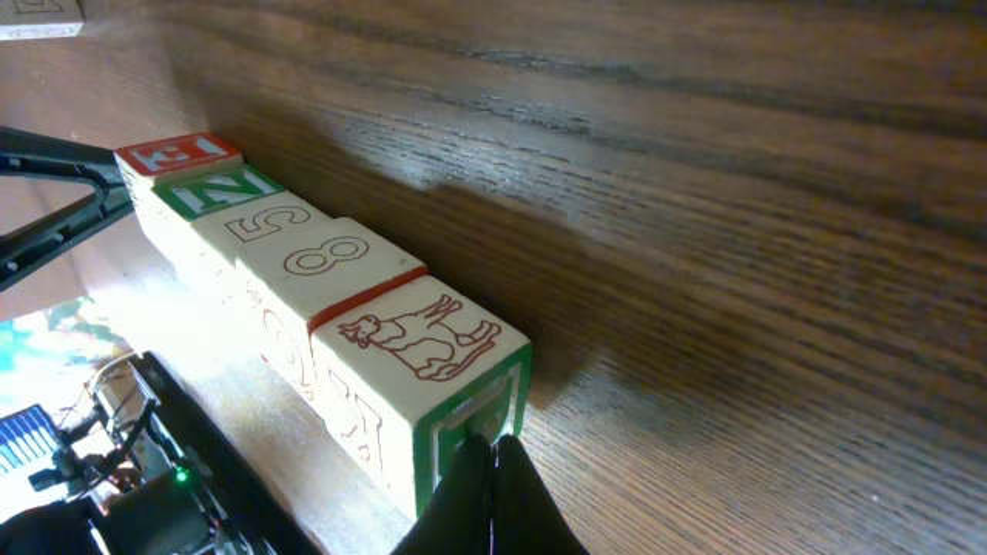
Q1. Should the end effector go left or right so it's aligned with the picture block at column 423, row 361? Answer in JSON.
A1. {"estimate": "left"}

